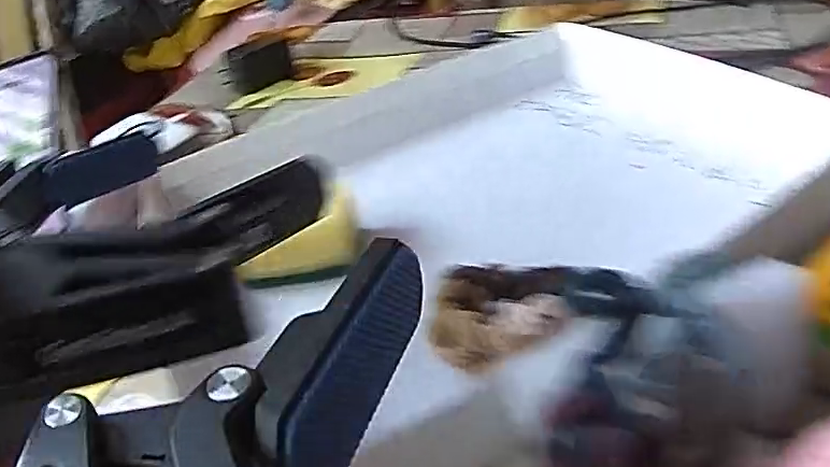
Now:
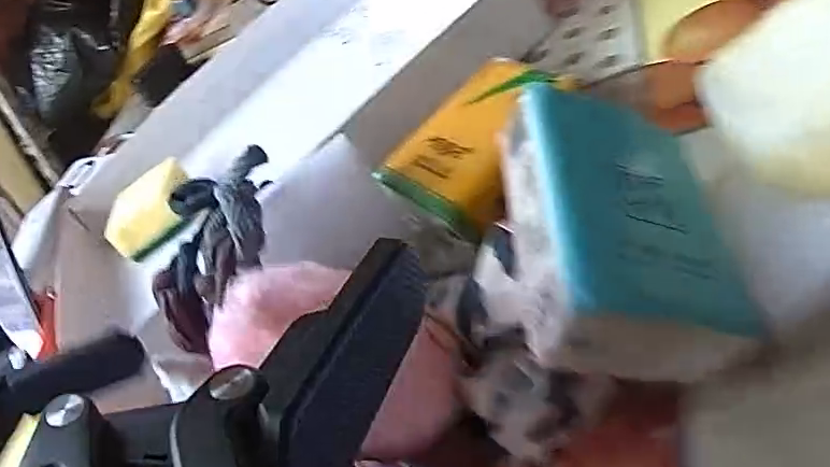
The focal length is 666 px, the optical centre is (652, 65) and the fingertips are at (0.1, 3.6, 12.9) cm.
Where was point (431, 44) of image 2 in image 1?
[816, 180]
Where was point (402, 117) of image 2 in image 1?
[787, 250]
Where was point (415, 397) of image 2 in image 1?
out of view
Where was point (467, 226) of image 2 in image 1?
out of view
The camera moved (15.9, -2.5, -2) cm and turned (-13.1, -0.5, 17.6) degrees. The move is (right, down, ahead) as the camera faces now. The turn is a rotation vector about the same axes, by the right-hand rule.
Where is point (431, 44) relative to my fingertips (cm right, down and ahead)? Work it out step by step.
Same point in image 1: (816, 180)
Lens distortion: small
With the camera's turn undone = (816, 180) rotated by (13.1, 0.5, -17.6) degrees = (825, -27)
Disparity in x = 825 - 431 = 394 px
Pixels from centre = 825 - 652 = 173 px
Depth = (focal length * move right - pixels from centre * move ahead) / disparity = (666 * 15.9 - 173 * (-2)) / 394 = (10589.4 - (-346)) / 394 = 10935.4 / 394 = 27.8 cm
Right of the camera ≈ -9.6 cm
Down from the camera ≈ -0.9 cm
From the fingertips = (right, down, depth) - fingertips = (-9.6, -0.9, 27.8) - (0.1, 3.6, 12.9) = (-9.7, -4.5, 14.9) cm
Between the fingers? no
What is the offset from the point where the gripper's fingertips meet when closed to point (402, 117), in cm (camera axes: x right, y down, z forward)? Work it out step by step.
Same point in image 1: (787, 250)
Lens distortion: small
With the camera's turn undone = (787, 250) rotated by (13.1, 0.5, -17.6) degrees = (815, 47)
Disparity in x = 815 - 402 = 413 px
Pixels from centre = 815 - 652 = 163 px
Depth = (focal length * move right - pixels from centre * move ahead) / disparity = (666 * 15.9 - 163 * (-2)) / 413 = (10589.4 - (-326)) / 413 = 10915.4 / 413 = 26.4 cm
Right of the camera ≈ -10.4 cm
Down from the camera ≈ 2.2 cm
From the fingertips = (right, down, depth) - fingertips = (-10.4, 2.2, 26.4) - (0.1, 3.6, 12.9) = (-10.5, -1.4, 13.5) cm
Between the fingers? no
